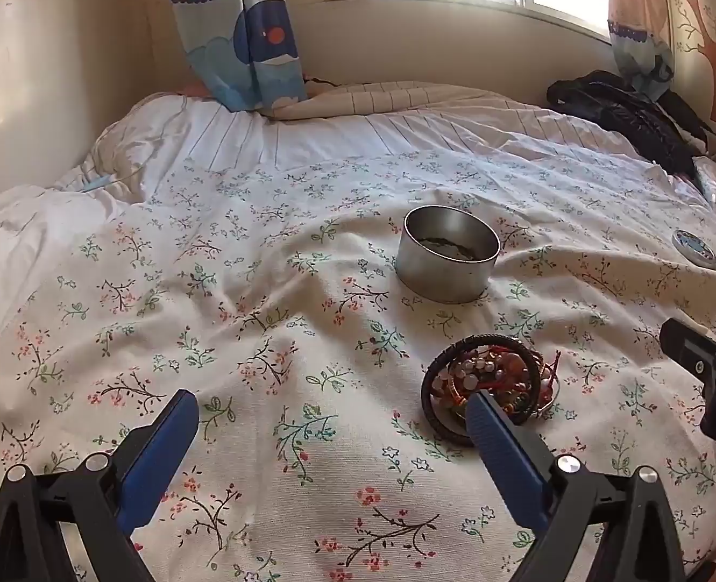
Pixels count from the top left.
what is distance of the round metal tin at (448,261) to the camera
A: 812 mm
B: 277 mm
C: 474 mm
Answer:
B
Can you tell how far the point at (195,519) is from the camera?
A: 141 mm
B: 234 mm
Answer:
A
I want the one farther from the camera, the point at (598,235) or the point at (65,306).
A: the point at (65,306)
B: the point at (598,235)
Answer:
B
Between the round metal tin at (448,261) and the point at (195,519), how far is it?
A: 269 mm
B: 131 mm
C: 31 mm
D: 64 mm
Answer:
A
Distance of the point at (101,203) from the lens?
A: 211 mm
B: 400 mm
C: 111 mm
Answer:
B
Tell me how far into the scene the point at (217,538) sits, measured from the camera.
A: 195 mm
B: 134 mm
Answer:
B
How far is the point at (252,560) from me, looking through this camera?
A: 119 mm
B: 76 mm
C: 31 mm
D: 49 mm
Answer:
A
